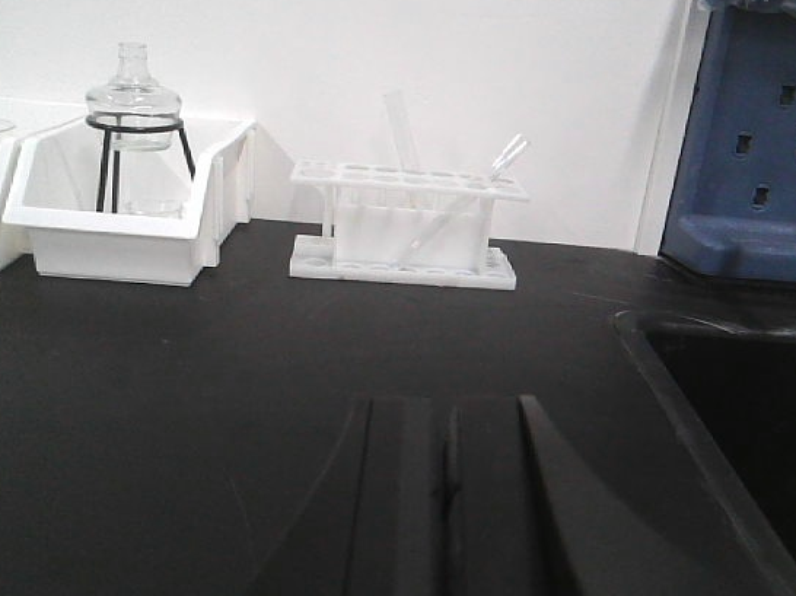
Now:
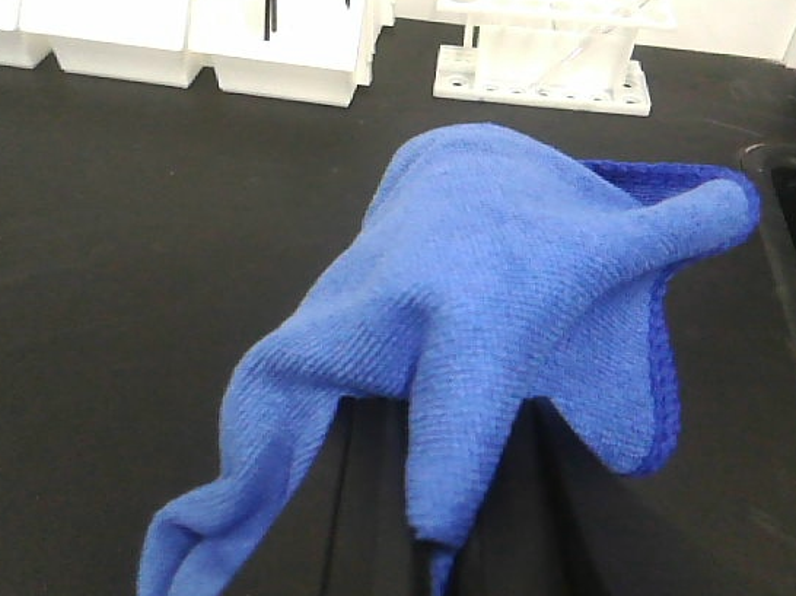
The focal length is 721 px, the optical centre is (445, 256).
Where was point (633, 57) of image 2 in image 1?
[493, 243]
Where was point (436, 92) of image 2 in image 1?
[292, 272]
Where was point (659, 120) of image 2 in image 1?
[526, 293]
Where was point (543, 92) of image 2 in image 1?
[405, 270]
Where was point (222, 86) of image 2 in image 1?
[41, 270]
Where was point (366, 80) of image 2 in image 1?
[213, 262]
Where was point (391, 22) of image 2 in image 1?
[246, 220]
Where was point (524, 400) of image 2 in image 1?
out of view
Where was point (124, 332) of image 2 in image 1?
out of view
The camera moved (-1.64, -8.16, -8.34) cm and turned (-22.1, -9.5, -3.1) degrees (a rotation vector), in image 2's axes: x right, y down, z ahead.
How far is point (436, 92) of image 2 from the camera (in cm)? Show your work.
Match in image 1: (292, 272)
Lens distortion: small
With the camera's turn undone = (292, 272) rotated by (22.1, 9.5, 3.1) degrees = (416, -22)
Shift in y = -22 − 92 = -114 px
Pixels from centre = -22 − 256 = -278 px
Depth = (focal length × move down − pixels from centre × move ahead) / shift = (721 × (-8.16) − (-278) × (-8.34)) / (-114) = (-5883.36 − 2318.52) / (-114) = -8201.88 / (-114) = 71.9 cm
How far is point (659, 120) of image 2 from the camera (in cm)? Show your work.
Match in image 1: (526, 293)
Lens distortion: small
With the camera's turn undone = (526, 293) rotated by (22.1, 9.5, 3.1) degrees = (666, 10)
Shift in y = 10 − 120 = -110 px
Pixels from centre = 10 − 256 = -246 px
Depth = (focal length × move down − pixels from centre × move ahead) / shift = (721 × (-8.16) − (-246) × (-8.34)) / (-110) = (-5883.36 − 2051.64) / (-110) = -7935 / (-110) = 72.1 cm
